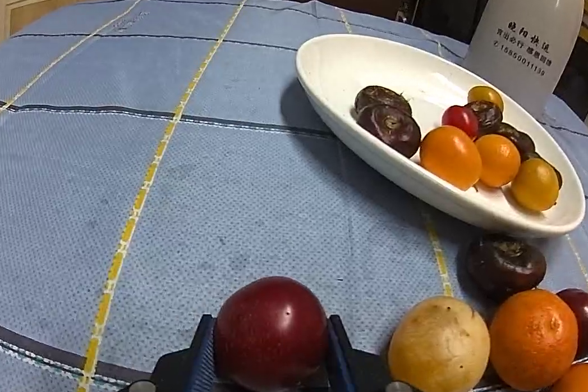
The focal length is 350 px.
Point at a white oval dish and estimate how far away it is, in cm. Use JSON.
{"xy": [387, 57], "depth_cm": 29.6}
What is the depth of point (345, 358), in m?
0.092
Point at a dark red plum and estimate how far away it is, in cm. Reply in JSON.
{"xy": [271, 342], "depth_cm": 9.8}
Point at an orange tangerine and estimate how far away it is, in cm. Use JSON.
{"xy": [533, 339], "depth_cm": 10.6}
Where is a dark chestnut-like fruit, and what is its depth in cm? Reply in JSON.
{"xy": [505, 265], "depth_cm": 13.7}
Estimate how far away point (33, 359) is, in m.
0.108
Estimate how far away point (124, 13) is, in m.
0.370
